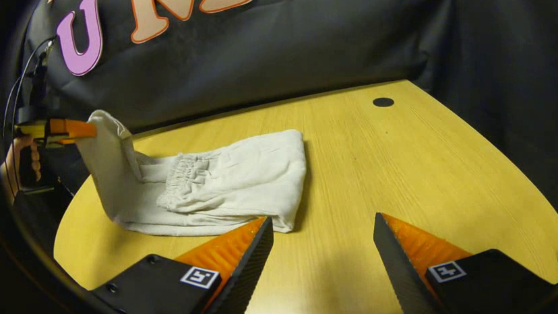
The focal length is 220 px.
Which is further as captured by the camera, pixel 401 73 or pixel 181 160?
pixel 401 73

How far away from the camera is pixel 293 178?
318 millimetres

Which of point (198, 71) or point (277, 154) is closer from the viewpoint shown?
point (277, 154)

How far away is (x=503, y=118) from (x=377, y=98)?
1.653ft

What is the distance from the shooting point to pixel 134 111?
671mm

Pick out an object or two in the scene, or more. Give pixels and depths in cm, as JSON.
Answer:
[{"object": "gathered waist", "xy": [182, 180], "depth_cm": 36.9}, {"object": "trousers", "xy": [224, 186], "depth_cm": 33.0}]

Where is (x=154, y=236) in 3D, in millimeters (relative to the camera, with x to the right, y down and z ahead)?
(-236, 171, 327)

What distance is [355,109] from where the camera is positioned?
0.509 meters

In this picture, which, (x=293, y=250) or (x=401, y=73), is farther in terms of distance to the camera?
(x=401, y=73)

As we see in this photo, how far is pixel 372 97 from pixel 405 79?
0.185 m

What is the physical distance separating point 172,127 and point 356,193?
73.1 centimetres

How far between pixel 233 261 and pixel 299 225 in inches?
7.85

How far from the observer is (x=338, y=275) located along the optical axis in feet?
0.685

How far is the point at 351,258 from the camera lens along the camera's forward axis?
222mm

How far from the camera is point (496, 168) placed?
0.218 meters

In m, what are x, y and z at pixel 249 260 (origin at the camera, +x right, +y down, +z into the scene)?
(-0.018, 0.063, 0.103)

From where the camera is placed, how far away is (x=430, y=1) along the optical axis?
1.203 ft

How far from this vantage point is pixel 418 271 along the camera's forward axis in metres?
0.069
